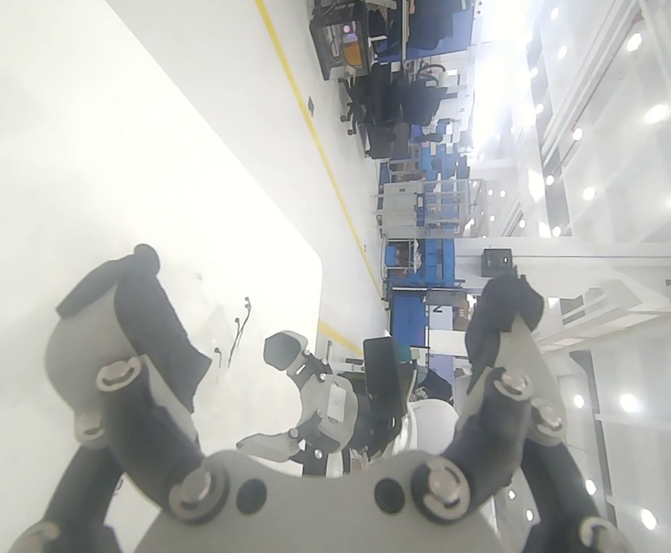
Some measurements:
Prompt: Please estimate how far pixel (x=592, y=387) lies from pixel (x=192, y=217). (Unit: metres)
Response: Approximately 7.24 m.

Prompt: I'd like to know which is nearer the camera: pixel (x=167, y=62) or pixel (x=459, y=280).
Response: The closer one is pixel (x=167, y=62).

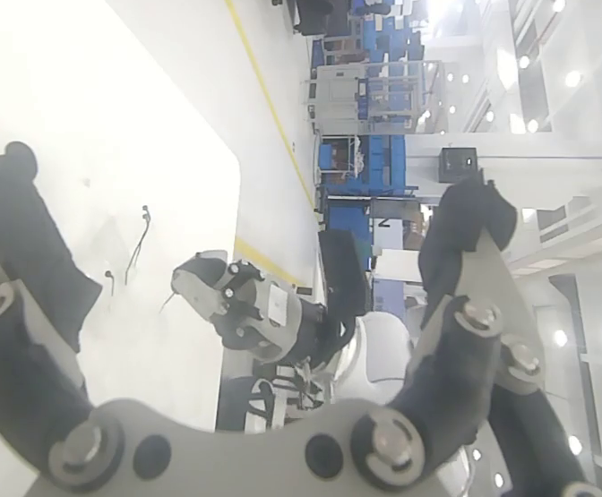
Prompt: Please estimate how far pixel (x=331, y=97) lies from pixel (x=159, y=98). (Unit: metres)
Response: Approximately 5.40 m.

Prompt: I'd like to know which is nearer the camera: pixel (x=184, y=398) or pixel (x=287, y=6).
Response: The closer one is pixel (x=184, y=398).

